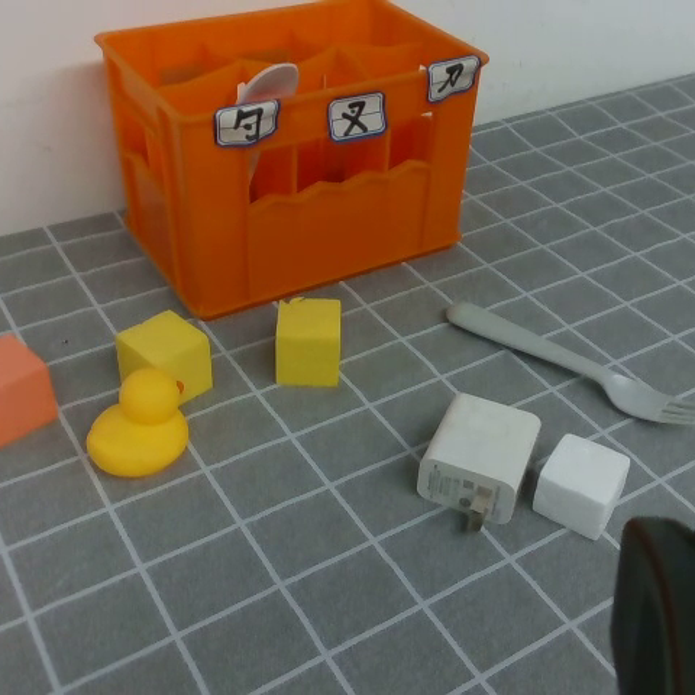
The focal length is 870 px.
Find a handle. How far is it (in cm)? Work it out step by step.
Location: (474, 319)
Endpoints: (449, 308), (606, 376)
Size in pixels = sqrt((606 - 449)^2 + (376 - 308)^2) = 171 px
Physical size: about 10.4 cm
Distance = focal length * physical size / size in pixels = 870 * 10.4 / 171 = 52.9 cm
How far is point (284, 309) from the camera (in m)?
0.49
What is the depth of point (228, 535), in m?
0.41
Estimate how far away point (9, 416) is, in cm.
45.4
